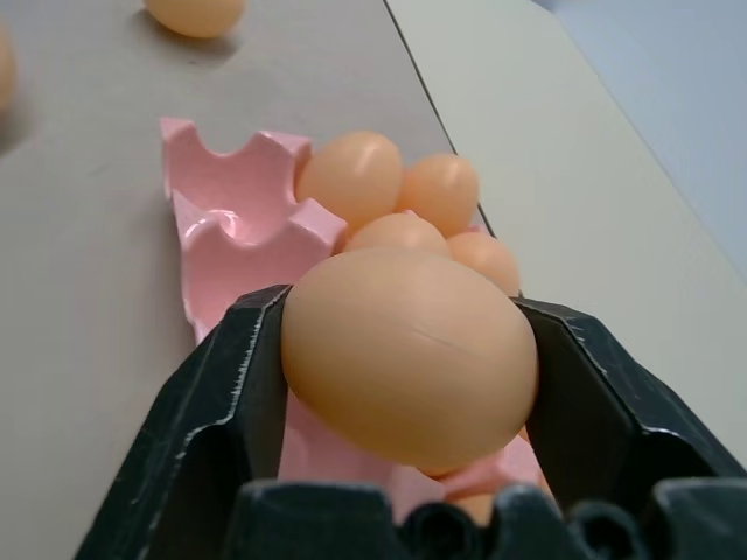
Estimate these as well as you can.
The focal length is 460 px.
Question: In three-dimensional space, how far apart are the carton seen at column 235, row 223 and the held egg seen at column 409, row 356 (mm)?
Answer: approx 119 millimeters

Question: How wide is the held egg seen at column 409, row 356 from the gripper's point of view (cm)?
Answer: Close to 4.7 centimeters.

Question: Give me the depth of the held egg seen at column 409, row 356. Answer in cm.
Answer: It's 7.4 centimeters away.

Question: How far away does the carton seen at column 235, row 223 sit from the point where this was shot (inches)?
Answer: Approximately 6.8 inches.

